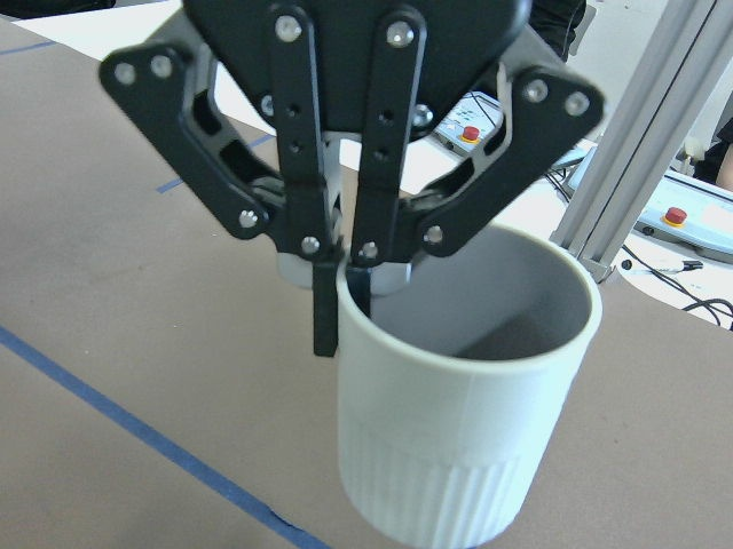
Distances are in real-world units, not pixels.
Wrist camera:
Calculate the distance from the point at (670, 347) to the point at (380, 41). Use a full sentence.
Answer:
The real-world distance between the point at (670, 347) and the point at (380, 41) is approximately 49.3 centimeters.
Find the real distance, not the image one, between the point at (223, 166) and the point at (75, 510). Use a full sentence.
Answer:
The real-world distance between the point at (223, 166) and the point at (75, 510) is approximately 25.7 centimeters.
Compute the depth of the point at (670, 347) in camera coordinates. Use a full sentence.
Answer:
The point at (670, 347) has a depth from the camera of 49.4 centimeters.
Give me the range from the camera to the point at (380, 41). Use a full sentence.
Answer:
The point at (380, 41) sits 10.5 centimeters from the camera.
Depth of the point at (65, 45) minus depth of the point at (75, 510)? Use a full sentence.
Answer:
From the camera, the point at (65, 45) is more distant than the point at (75, 510) by 51.2 centimeters.
